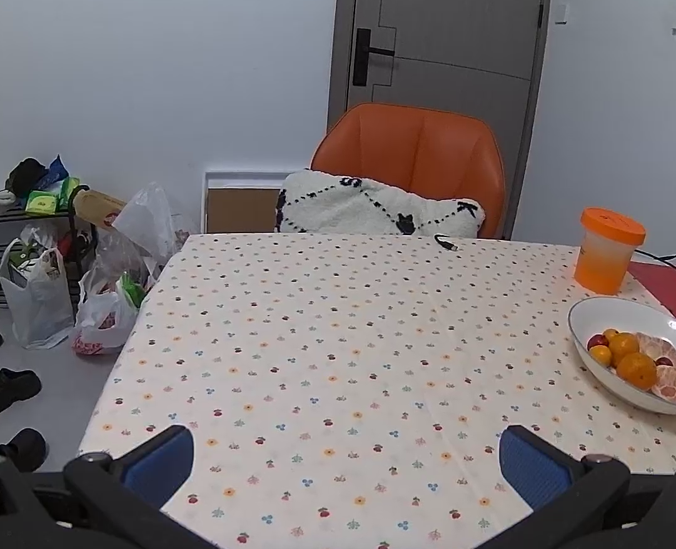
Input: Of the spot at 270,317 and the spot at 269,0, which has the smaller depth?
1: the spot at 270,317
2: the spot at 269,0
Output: 1
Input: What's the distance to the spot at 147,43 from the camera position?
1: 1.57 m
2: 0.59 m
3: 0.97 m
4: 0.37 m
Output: 1
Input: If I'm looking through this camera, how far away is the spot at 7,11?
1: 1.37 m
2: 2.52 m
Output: 1
